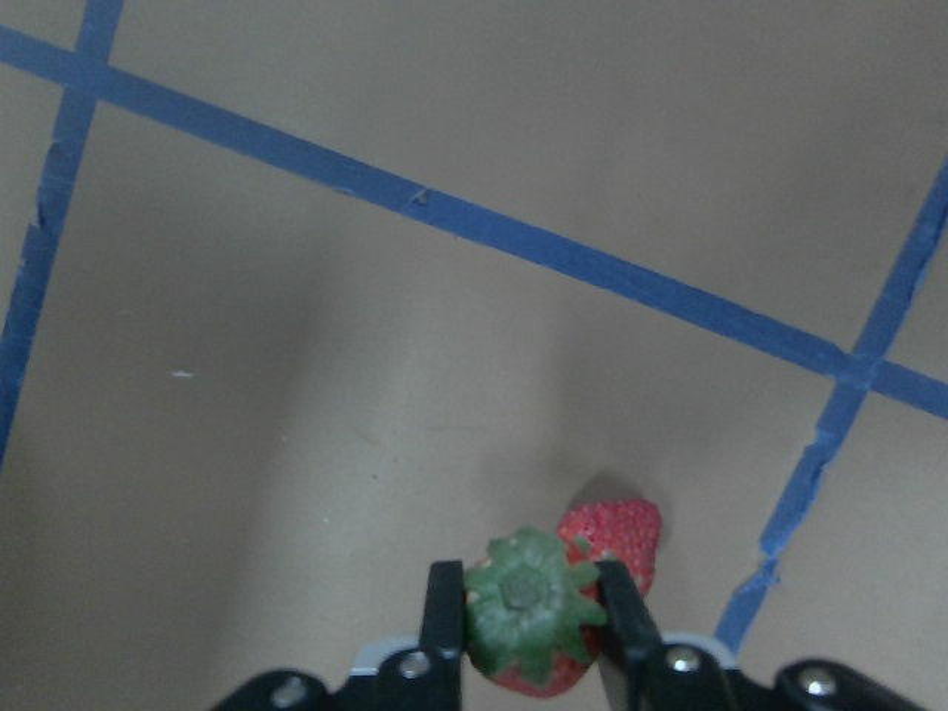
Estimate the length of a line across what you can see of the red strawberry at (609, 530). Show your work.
Physical size ~ 2.7 cm
Opposite edges: (569, 510), (655, 553)
Size in the image = sqrt((655 - 569)**2 + (553 - 510)**2) = 96 px
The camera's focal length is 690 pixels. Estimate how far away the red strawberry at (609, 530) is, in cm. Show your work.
Distance = focal length * physical size / size in the image = 690 * 2.7 / 96 = 19.4 cm
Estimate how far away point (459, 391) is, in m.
0.20
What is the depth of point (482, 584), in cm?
13.7
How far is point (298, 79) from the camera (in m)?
0.19
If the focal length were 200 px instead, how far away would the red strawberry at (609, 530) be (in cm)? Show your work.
Distance = focal length * physical size / size in the image = 200 * 2.7 / 96 = 5.6 cm
